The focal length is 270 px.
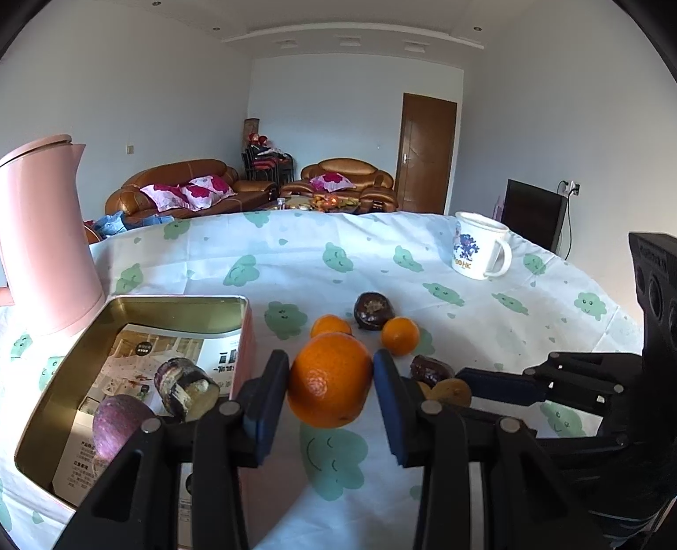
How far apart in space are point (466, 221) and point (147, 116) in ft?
10.53

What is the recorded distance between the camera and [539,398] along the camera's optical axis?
10.8 cm

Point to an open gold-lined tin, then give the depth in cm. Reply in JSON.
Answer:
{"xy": [176, 301], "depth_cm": 21.2}

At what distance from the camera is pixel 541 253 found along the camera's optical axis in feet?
1.42

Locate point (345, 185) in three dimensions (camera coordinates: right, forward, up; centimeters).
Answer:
(9.1, 342.0, 118.3)

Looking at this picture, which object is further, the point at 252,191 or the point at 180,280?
the point at 252,191

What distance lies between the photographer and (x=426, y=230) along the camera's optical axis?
494mm

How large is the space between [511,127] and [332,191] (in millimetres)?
2316

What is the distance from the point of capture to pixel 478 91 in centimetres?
269.4

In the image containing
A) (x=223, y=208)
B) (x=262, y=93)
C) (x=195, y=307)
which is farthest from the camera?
(x=262, y=93)

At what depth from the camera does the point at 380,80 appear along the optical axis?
135.17 inches

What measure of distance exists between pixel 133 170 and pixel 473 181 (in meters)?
4.10

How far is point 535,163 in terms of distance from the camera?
172.6 centimetres

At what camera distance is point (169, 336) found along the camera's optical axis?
219 millimetres

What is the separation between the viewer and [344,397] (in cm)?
10.3

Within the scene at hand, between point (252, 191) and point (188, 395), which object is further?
point (252, 191)

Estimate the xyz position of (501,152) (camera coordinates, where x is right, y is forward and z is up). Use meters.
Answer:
(1.790, 2.340, 1.371)

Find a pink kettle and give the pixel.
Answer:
(43, 239)

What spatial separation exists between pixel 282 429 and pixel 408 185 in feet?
14.32
